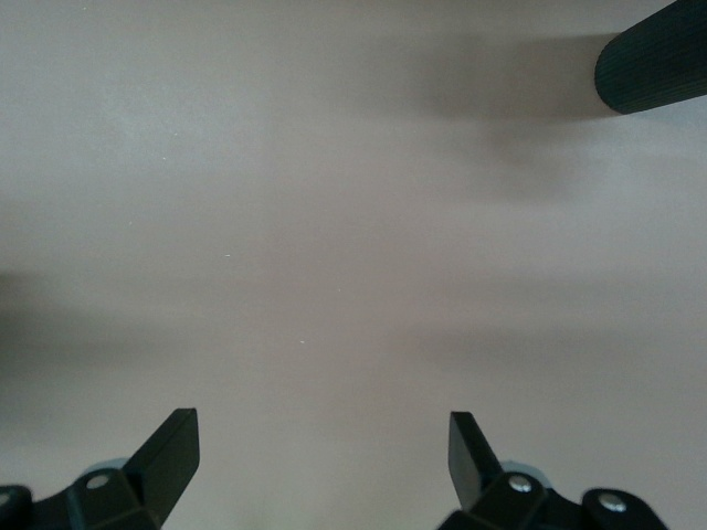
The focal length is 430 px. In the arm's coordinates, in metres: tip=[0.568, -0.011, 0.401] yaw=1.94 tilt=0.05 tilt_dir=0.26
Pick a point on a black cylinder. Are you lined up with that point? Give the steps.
Black cylinder: at (652, 66)
Going straight down, the gripper lands at: (346, 263)
Gap right in the picture ≈ 0.292 m
Gap up in the picture ≈ 0.203 m
Picture right, in the arm's axes = (cos(yaw), sin(yaw)) = (cos(1.94), sin(1.94)) = (-0.361, 0.933)
Picture up, in the arm's axes = (-sin(yaw), cos(yaw)) = (-0.933, -0.361)
Move = gap right × picture right + gap up × picture up = 0.292 × (-0.361, 0.933) + 0.203 × (-0.933, -0.361) = (-0.295, 0.199) m
Goal = tip + move = (0.568, -0.011) + (-0.295, 0.199) = (0.273, 0.188) m
Distance to move = √((-0.295)² + 0.199²) = 0.356 m
Lined up (within 0.02 m)? 0.356 ≥ 0.02, so no
